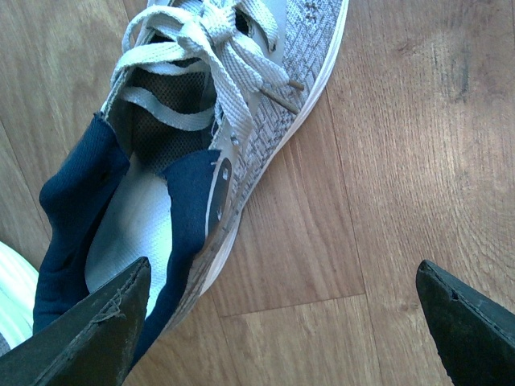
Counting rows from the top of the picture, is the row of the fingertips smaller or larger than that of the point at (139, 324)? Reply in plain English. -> The row number is smaller for the fingertips.
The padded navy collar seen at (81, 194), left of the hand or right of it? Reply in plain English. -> Measured against the claw, the padded navy collar seen at (81, 194) lies left.
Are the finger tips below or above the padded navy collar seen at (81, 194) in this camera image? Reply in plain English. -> The finger tips appear below the padded navy collar seen at (81, 194) in the camera image.
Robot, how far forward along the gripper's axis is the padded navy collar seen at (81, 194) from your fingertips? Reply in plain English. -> Measured along the approach axis, the fingertips are short of the padded navy collar seen at (81, 194) by 1.9 centimetres.
